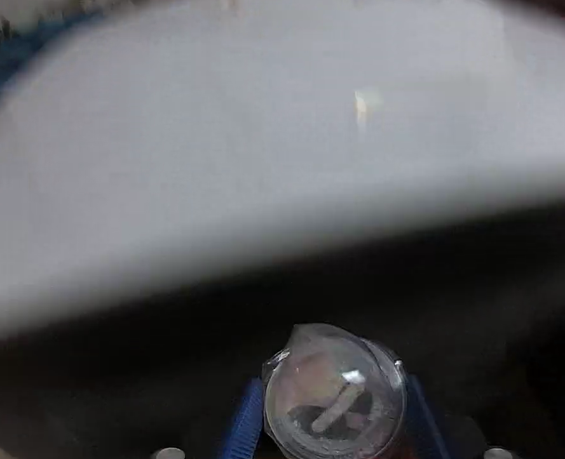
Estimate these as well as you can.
Could you estimate how far the point at column 86, row 185 is from the camera? A rough figure will do. Write numbers in words.

One hundred eighty millimetres

For the point at column 40, row 210 and the point at column 511, row 1, whose distance to the camera is larger?

The point at column 511, row 1

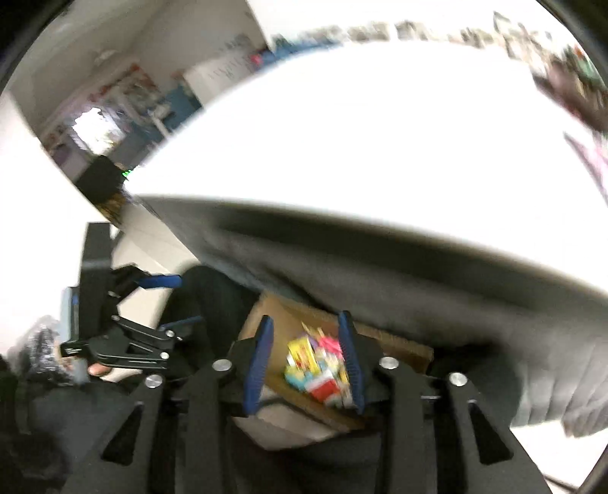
Could you estimate how far the point at column 402, row 166 is from the camera? A rough figure will do. Write numbers in words.

One hundred thirty-two millimetres

For the point at column 343, row 253 and the point at column 416, row 274, whose distance to the camera is larger?

The point at column 343, row 253

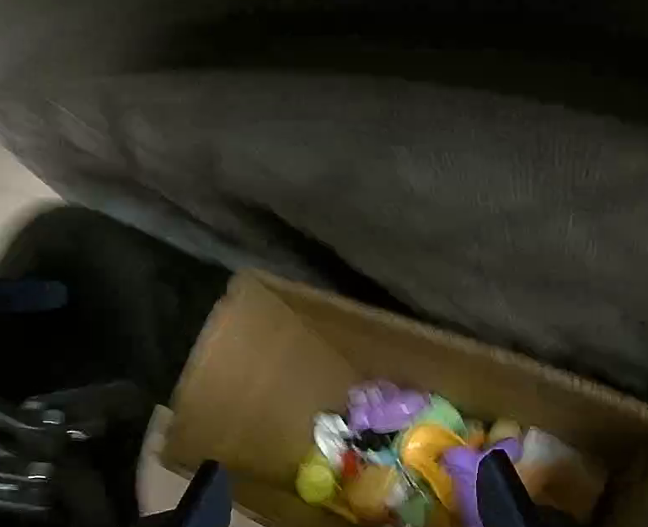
Could you estimate how far the point at column 31, row 417 is from the camera? A rough figure will do. Write numbers in words.

One hundred fifty millimetres

For the point at column 441, row 352 and the point at column 409, row 407, whose distance to the camera is larger?

The point at column 409, row 407

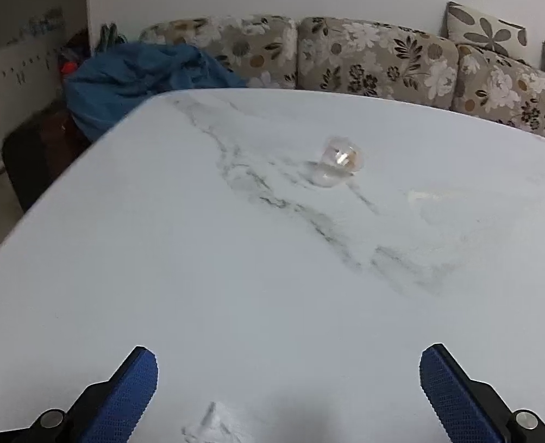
Could you estimate how far the point at column 355, row 434 is from the camera? A rough figure will do. Write numbers in words.

One hundred forty millimetres

For the point at column 67, row 265 and the point at column 338, row 78, whose distance to the camera is larger?

The point at column 338, row 78

